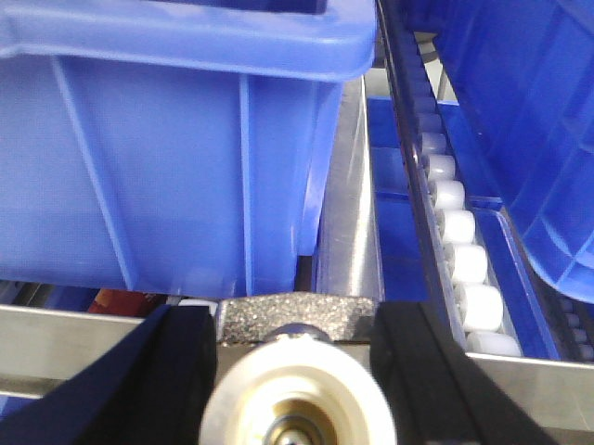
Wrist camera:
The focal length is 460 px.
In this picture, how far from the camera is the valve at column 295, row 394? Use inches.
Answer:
approximately 3.7 inches
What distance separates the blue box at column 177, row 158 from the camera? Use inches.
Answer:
approximately 8.1 inches
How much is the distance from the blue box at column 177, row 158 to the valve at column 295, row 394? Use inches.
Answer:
approximately 5.4 inches
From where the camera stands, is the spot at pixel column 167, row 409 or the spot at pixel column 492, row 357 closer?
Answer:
the spot at pixel column 167, row 409
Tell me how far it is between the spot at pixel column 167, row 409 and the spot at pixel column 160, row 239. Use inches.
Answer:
approximately 6.9 inches
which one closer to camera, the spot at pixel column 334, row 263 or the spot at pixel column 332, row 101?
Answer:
the spot at pixel column 332, row 101
